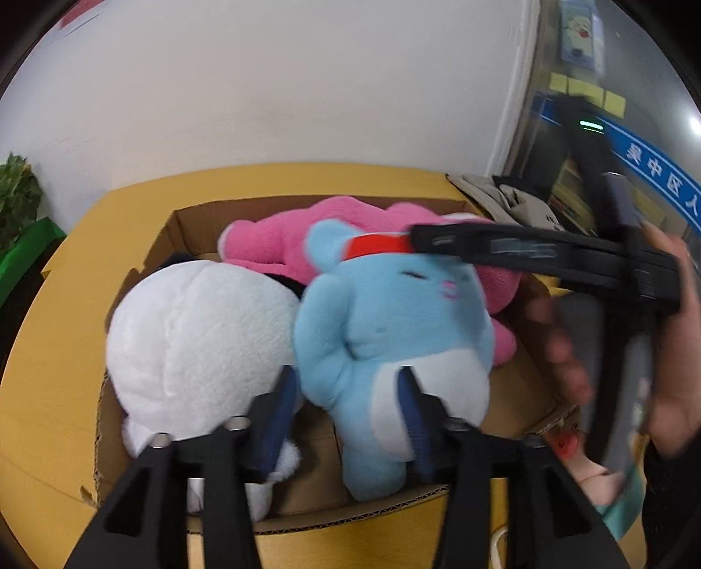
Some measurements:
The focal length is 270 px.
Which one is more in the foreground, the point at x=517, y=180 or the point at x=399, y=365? the point at x=399, y=365
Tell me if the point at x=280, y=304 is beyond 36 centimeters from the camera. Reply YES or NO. NO
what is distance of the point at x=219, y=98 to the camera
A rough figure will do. approx. 49 centimeters
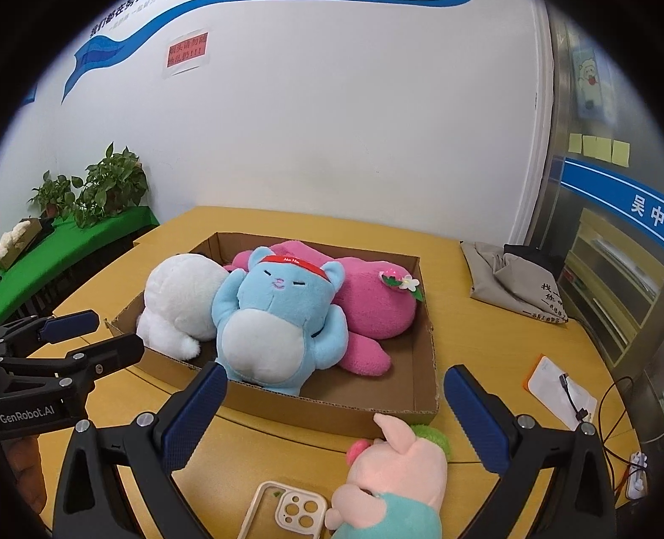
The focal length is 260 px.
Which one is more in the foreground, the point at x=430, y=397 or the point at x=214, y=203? the point at x=430, y=397
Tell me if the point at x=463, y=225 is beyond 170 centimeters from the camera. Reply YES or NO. NO
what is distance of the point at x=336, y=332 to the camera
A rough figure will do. approx. 32 centimeters
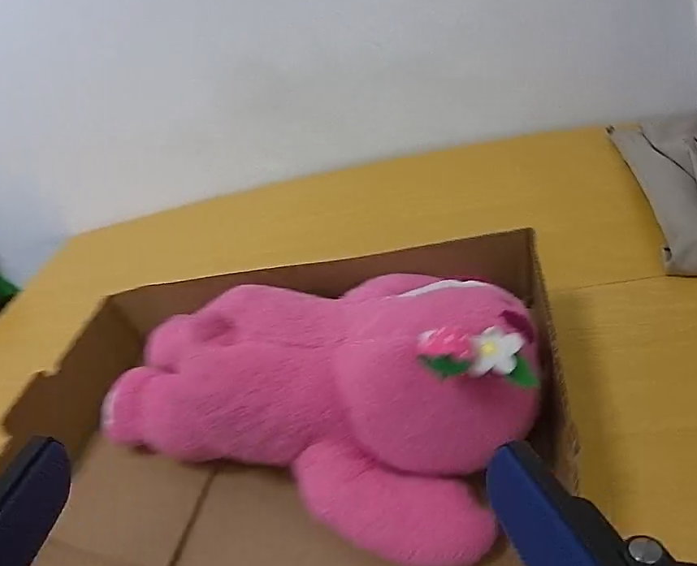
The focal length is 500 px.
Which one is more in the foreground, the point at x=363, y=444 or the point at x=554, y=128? the point at x=363, y=444
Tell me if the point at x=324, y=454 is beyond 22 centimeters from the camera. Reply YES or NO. YES
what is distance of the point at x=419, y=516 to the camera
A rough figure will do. approx. 28 centimeters
